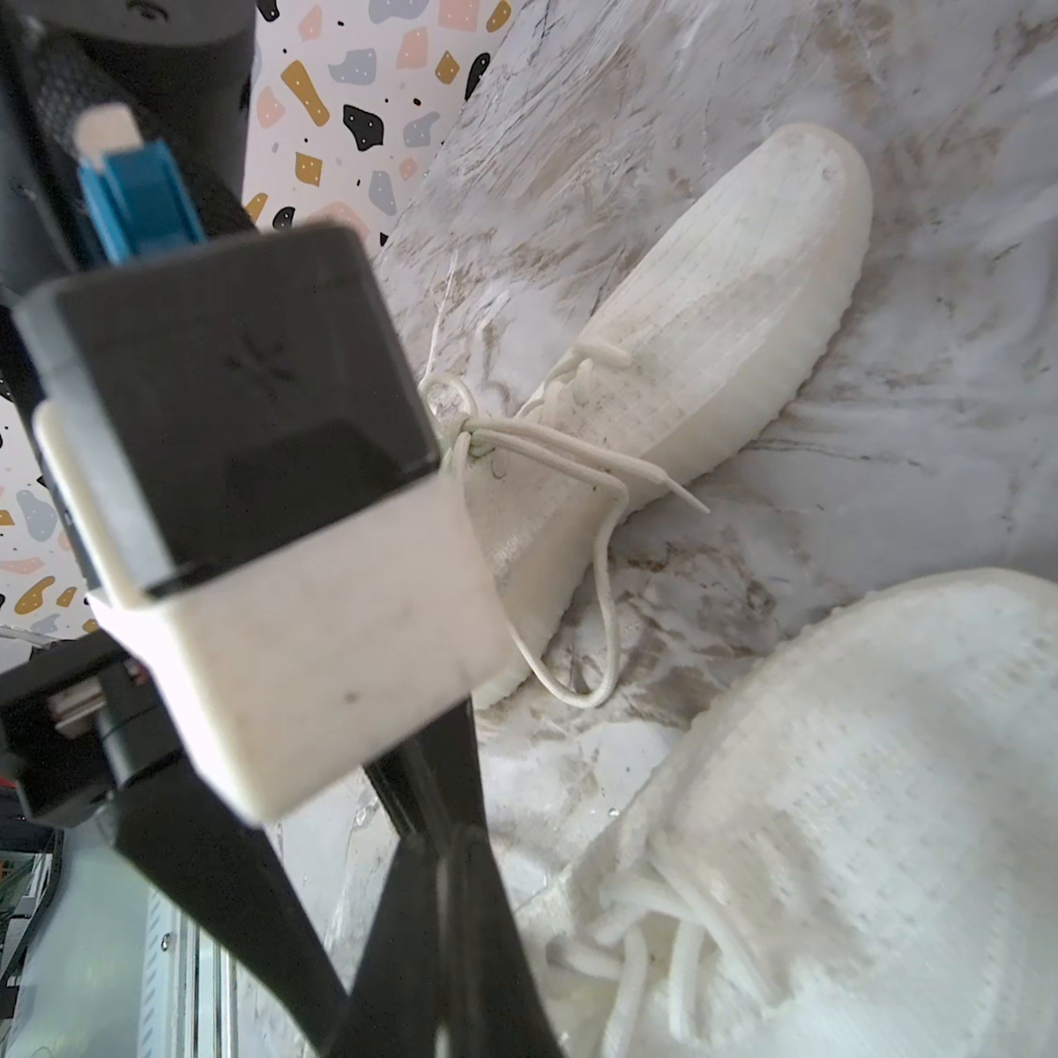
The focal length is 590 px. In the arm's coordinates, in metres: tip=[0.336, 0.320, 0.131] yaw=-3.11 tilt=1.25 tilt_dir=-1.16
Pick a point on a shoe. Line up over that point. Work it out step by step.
Shoe: at (919, 857)
Where the gripper would land: (664, 896)
Gap right in the picture ≈ 0.045 m
Gap up in the picture ≈ 0.005 m
Picture right, in the arm's axes = (cos(yaw), sin(yaw)) = (cos(-3.11), sin(-3.11)) = (-1.000, -0.032)
Picture up, in the arm's axes = (-sin(yaw), cos(yaw)) = (0.032, -1.000)
Move = gap right × picture right + gap up × picture up = 0.045 × (-1.000, -0.032) + 0.005 × (0.032, -1.000) = (-0.045, -0.006) m
Goal = tip + move = (0.336, 0.320) + (-0.045, -0.006) = (0.291, 0.314) m
Distance to move = √((-0.045)² + (-0.006)²) = 0.045 m
Lined up before the move (within 0.02 m)? 0.045 ≥ 0.02, so no
